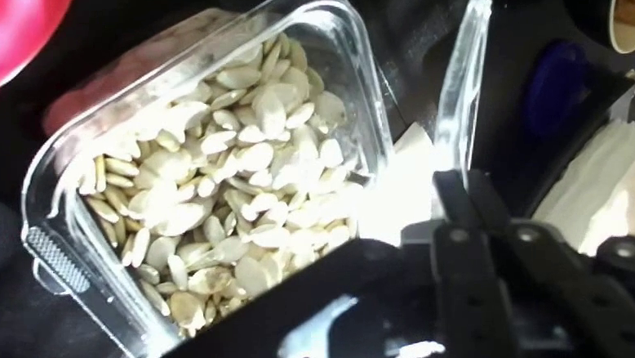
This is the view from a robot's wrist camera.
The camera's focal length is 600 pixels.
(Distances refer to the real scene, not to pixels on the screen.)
the spot at pixel <153, 101> to the spot at pixel <123, 256> straight line	7.4 cm
measured depth of the spot at pixel <153, 101>	21.5 cm
distance from camera to the spot at pixel <439, 179>	15.8 cm
the spot at pixel <101, 171> depth estimate	23.6 cm
